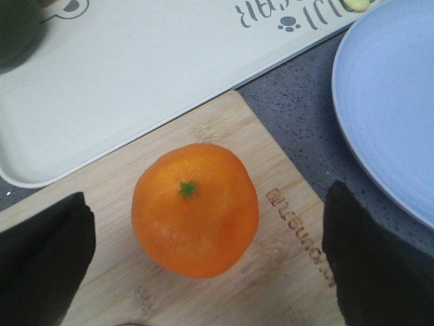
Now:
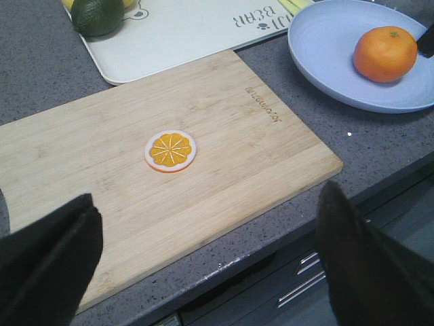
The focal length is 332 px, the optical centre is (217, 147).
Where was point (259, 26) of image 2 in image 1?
[282, 25]
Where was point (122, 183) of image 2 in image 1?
out of view
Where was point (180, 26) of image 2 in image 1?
[142, 30]
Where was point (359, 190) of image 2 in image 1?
out of view
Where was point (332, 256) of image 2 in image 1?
on the gripper
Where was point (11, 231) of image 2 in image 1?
out of view
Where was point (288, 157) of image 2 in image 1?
out of view
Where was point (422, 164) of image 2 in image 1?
out of view
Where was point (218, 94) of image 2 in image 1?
hidden
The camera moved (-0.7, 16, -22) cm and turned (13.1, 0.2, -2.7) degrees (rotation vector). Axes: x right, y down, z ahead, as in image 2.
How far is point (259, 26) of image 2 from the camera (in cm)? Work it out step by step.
Same point in image 1: (282, 25)
Lens distortion: small
With the camera's turn undone = (282, 25) rotated by (-13.1, -0.2, 2.7) degrees = (281, 109)
Parallax in y = 109 - 26 = 83 px
Pixels from centre = 109 - 147 = -38 px
Depth = (focal length * move down - pixels from centre * move ahead) / parallax = (332 * 16 - (-38) * (-22)) / 83 = (5312 - 836) / 83 = 4476 / 83 = 53.9 cm
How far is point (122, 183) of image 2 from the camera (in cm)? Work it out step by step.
Same point in image 1: out of view, so can't triangulate
Depth: about 34.1 cm
